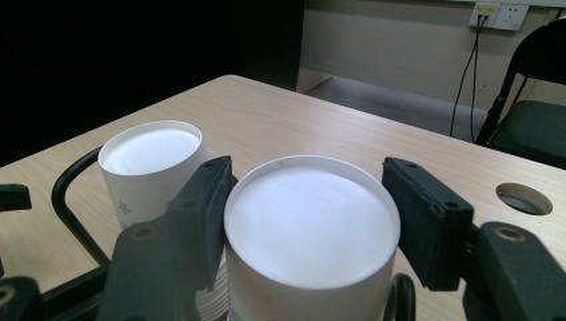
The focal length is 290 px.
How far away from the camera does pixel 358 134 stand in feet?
1.39

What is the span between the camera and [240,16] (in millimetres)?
1058

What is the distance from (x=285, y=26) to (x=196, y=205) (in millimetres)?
1318

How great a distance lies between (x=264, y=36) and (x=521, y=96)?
1059mm

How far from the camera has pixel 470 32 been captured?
3.799 ft

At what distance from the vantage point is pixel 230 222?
0.274ft

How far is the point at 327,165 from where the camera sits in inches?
3.99

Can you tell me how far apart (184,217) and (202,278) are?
17 millimetres

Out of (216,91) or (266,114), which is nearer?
(266,114)

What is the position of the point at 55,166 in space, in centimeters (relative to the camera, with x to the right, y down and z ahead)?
(-30.5, 0.9, 38.6)

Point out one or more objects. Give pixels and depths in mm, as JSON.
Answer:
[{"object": "topmost cup", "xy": [311, 232], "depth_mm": 80}]

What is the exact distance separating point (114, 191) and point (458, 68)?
1448mm

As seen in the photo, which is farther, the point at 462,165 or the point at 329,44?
the point at 329,44

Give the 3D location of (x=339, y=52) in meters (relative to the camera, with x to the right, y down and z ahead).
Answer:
(0.307, -0.574, 1.552)

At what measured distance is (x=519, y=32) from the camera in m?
1.07

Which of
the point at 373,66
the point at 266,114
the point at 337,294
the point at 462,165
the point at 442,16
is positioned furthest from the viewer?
the point at 373,66

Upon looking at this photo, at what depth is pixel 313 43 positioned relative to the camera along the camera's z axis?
1.62 meters

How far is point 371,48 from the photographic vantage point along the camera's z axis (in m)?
1.43
